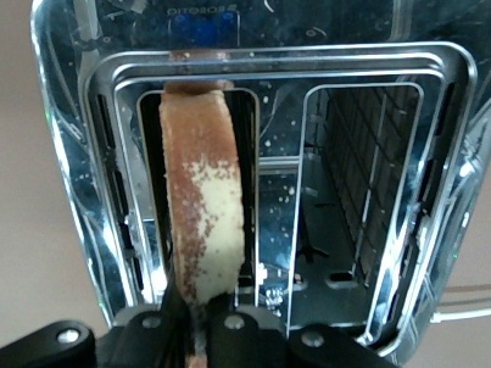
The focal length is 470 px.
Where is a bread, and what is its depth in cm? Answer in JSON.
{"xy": [202, 199], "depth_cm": 11.8}
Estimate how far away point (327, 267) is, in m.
0.251
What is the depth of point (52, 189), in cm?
39.5
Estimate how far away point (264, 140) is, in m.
0.156
